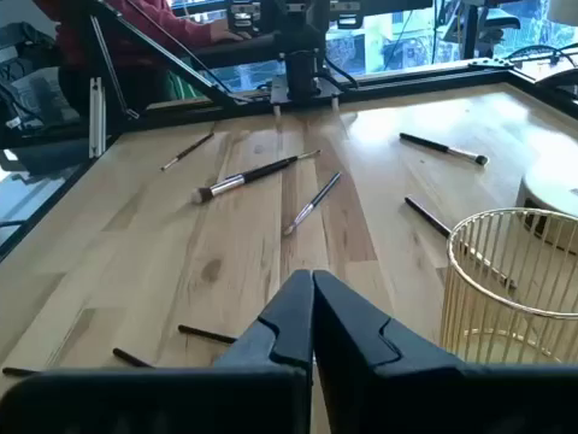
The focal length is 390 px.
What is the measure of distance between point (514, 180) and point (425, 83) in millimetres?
364

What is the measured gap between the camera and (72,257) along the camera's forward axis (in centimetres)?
41.3

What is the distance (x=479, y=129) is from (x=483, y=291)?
0.455m

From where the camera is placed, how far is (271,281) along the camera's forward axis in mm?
342

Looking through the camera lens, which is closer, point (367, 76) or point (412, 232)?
point (412, 232)

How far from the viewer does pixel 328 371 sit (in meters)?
0.085

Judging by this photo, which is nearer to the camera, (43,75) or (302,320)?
(302,320)

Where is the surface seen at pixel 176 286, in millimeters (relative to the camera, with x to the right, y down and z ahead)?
(-102, 63, 351)

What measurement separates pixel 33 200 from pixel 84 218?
0.406 feet

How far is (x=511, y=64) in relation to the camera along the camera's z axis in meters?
0.731

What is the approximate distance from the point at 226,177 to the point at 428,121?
32.2 centimetres

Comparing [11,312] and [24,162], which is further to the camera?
[24,162]

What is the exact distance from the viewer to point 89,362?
0.949 feet

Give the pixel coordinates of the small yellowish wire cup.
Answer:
(544,279)

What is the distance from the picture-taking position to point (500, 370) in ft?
0.117

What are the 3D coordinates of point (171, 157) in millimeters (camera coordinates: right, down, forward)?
(-187, -95, 617)

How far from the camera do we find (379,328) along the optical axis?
0.072 m

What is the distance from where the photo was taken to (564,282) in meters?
0.226
